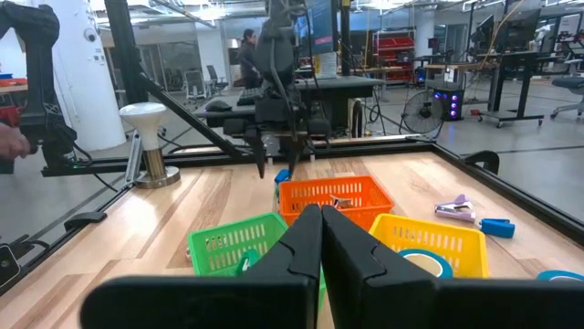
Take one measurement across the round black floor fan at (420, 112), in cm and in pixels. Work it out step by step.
True size ≈ 45.5 cm
Endpoints: (403, 110), (441, 116)
Size in pixels = √((441 - 403)² + (116 - 110)²) = 38 px
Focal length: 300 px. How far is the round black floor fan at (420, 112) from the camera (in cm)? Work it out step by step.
Distance from the camera = focal length × true size / size in pixels = 300 × 45.5 / 38 = 359.2 cm
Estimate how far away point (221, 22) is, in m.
3.90
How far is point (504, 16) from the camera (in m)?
3.25
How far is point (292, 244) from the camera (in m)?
0.07
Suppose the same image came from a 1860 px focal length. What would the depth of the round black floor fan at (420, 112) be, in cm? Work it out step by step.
Distance from the camera = focal length × true size / size in pixels = 1860 × 45.5 / 38 = 2227.1 cm
